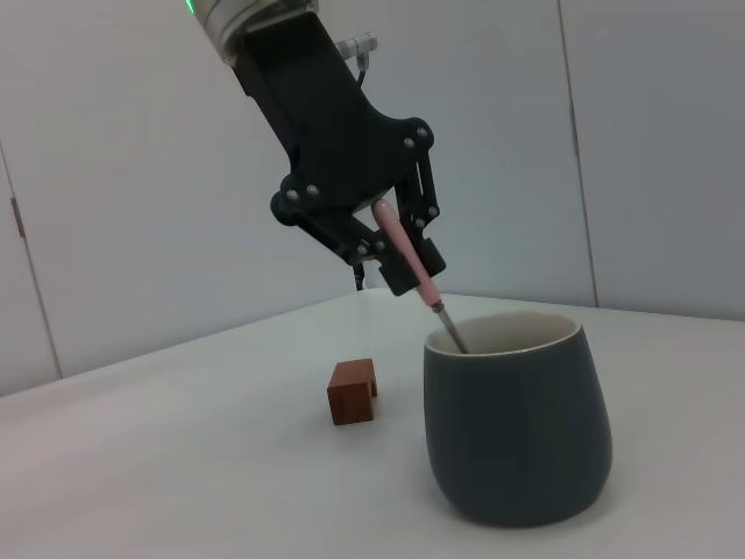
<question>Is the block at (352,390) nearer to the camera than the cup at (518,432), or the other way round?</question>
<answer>The cup</answer>
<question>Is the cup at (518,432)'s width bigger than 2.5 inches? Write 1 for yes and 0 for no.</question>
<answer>1</answer>
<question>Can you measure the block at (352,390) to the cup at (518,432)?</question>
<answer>0.217 metres</answer>
